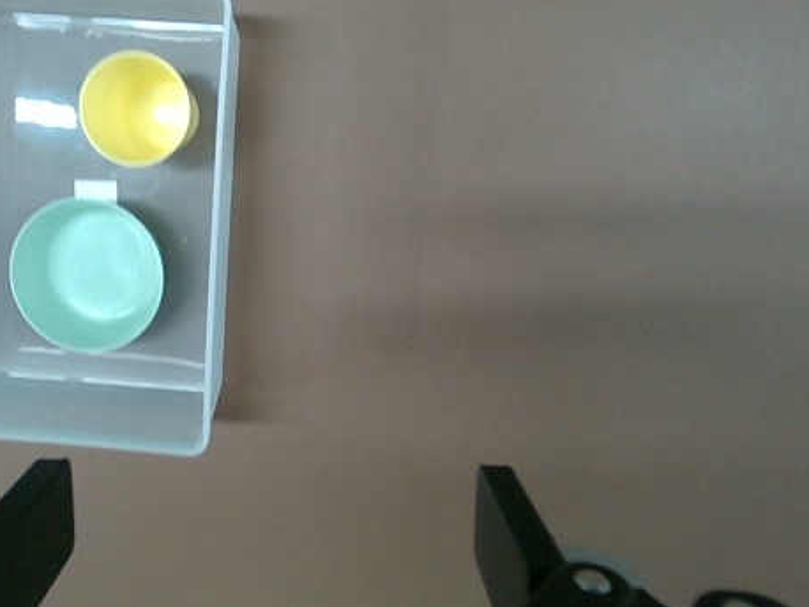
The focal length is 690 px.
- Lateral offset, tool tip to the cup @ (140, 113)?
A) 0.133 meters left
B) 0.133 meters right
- A
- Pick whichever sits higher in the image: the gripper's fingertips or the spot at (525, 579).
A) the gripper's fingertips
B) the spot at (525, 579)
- A
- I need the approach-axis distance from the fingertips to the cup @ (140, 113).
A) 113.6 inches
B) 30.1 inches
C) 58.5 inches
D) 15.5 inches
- D
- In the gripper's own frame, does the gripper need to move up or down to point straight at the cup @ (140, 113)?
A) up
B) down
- A
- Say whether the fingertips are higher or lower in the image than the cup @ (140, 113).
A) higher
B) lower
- B
